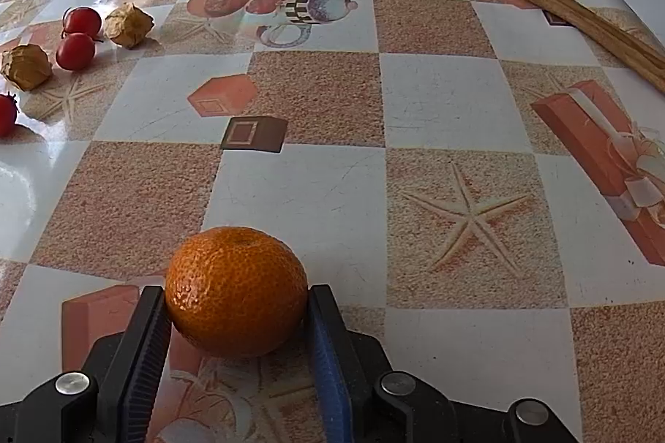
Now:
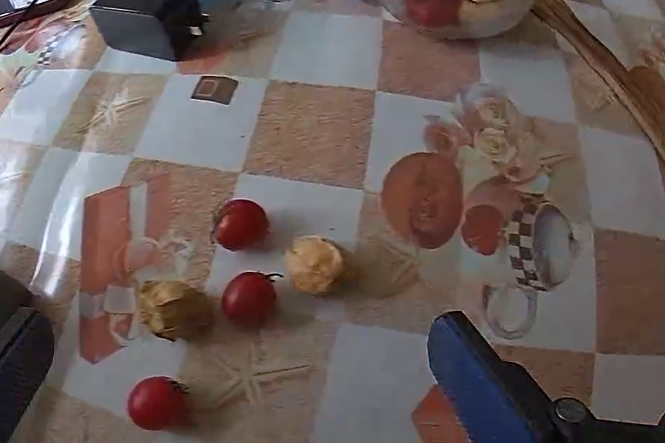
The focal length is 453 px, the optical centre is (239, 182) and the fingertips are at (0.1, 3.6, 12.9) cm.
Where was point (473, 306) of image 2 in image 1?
[250, 37]
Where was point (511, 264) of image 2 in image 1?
[285, 15]
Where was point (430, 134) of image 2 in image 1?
out of view
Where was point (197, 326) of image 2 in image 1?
[39, 80]
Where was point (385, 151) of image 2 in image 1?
out of view
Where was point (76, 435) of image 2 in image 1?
out of view
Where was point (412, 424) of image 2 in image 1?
[189, 102]
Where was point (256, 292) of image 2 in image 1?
[78, 39]
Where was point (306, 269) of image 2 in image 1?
[119, 32]
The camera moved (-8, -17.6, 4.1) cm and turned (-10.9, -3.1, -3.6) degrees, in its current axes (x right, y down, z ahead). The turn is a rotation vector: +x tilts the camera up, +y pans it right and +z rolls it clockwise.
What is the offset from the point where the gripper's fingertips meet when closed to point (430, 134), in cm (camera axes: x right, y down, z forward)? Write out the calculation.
Match in image 1: out of view, so can't triangulate
Depth by eye: about 22.7 cm
Right of the camera: about 10.3 cm
Down from the camera: about -2.6 cm
Offset = (right, down, depth) - fingertips = (10.3, -2.6, 22.7) - (0.1, 3.6, 12.9) = (10.2, -6.2, 9.8) cm
Is that point where the fingertips would close? no
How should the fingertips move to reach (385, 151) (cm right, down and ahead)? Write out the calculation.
Match in image 1: out of view, so can't triangulate
Depth by eye: about 22.6 cm
Right of the camera: about 7.6 cm
Down from the camera: about -1.6 cm
Offset = (right, down, depth) - fingertips = (7.6, -1.6, 22.6) - (0.1, 3.6, 12.9) = (7.5, -5.2, 9.7) cm
Is that point where the fingertips would close? no
